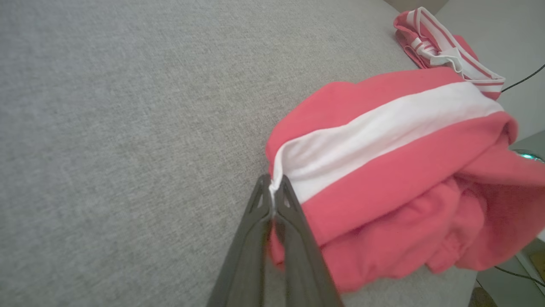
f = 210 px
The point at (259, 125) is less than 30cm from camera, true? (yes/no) Yes
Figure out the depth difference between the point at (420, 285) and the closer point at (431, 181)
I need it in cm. ~4.8cm
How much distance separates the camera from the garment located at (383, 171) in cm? ~9.7cm
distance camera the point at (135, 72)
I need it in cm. ~11.3cm
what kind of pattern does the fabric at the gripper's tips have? it's reddish-pink with a wide white stripe running across it.
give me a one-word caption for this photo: laundry
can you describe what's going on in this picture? a gripper with two dark, narrow fingers is at the edge of a crumpled red and white cloth on a grey surface. another red and white striped cloth sits folded near the top right. past the edge on the right there's a pale area with some thin dark cables.
